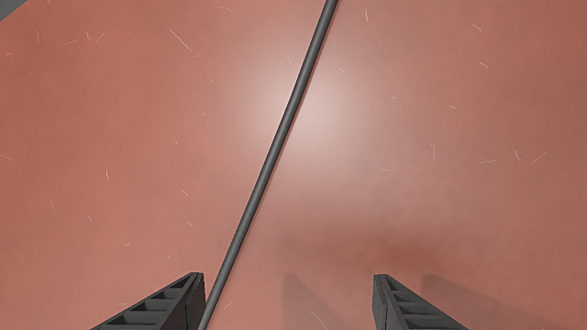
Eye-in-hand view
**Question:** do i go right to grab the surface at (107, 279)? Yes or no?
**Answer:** no

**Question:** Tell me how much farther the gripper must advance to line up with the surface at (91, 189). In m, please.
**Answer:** around 0.097 meters

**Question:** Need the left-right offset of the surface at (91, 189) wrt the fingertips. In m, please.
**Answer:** left 0.123 meters

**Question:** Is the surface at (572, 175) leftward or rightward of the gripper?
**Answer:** right

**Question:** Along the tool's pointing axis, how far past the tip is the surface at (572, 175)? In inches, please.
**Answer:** around 1.8 inches

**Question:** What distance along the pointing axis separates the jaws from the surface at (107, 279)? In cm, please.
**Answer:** around 8.0 centimeters

